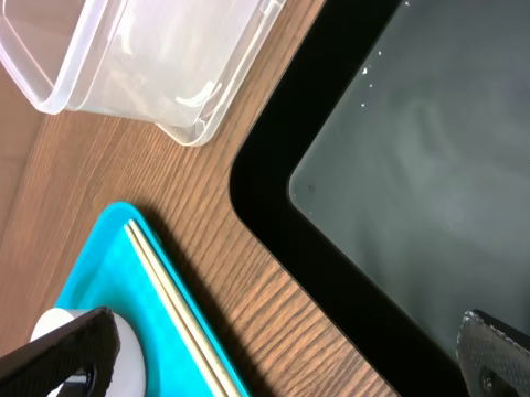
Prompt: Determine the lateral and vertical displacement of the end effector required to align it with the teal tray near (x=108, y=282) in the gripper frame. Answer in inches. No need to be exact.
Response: 7 inches to the left, 6 inches down

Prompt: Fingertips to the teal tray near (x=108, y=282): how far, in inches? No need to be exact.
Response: 12 inches

